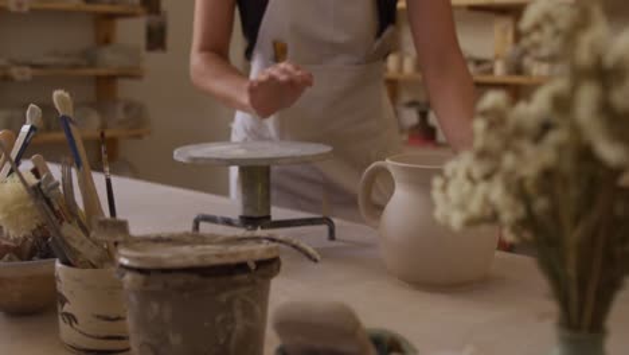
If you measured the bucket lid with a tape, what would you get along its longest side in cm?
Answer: 16 centimetres.
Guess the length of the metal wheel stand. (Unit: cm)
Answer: 20 centimetres.
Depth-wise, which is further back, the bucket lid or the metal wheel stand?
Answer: The metal wheel stand.
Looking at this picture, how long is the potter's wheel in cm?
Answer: 25 centimetres.
